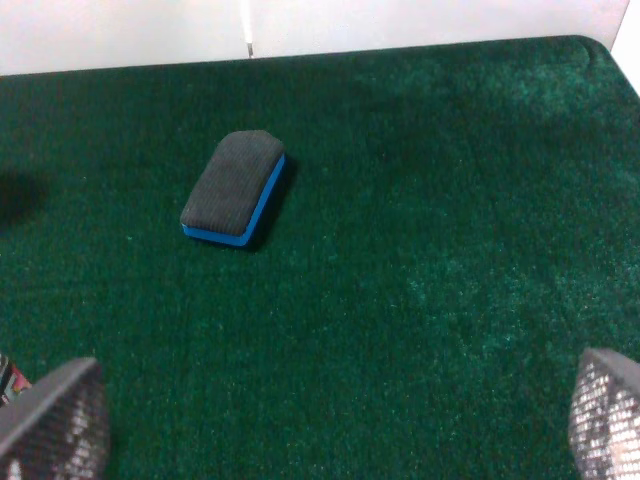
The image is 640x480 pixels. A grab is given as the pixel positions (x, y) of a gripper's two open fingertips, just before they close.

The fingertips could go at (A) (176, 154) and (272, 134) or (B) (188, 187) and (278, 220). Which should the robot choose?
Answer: B

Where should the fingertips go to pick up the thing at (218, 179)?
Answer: [[184, 193], [288, 194]]

